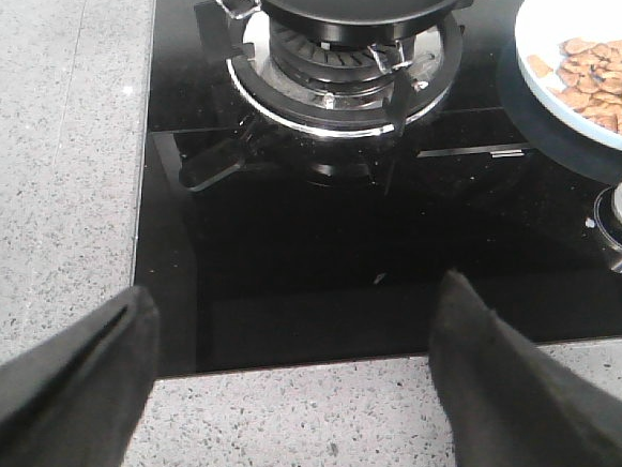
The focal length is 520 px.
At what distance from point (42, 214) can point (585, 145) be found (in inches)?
14.49

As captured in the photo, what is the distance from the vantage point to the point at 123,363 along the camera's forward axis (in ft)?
0.314

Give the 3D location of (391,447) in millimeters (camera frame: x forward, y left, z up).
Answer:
(278, -41, -110)

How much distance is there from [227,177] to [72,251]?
0.351 ft

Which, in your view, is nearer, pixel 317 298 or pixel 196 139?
pixel 317 298

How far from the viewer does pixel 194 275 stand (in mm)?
318

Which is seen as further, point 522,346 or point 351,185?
point 351,185

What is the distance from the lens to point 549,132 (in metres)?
0.372

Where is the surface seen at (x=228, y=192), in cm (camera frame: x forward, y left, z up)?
(34.7, 5.5, 2.7)

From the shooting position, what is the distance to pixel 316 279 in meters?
0.317

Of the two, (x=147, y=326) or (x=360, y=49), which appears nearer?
(x=147, y=326)

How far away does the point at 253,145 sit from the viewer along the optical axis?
36.6cm

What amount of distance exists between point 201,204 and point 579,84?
0.283 metres

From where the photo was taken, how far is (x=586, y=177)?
353 mm

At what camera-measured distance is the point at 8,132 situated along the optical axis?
14.67 inches

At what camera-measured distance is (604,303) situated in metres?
0.311

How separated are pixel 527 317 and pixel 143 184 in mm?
253

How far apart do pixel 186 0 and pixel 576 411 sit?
45.4cm

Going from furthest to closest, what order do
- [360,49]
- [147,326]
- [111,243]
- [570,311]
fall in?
[360,49]
[111,243]
[570,311]
[147,326]

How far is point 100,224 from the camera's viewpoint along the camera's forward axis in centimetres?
33.7

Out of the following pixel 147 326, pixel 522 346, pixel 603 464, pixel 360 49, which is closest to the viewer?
pixel 603 464

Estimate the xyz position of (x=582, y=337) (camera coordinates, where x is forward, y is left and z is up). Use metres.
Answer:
(0.302, -0.153, -0.058)

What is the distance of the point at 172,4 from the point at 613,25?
362mm
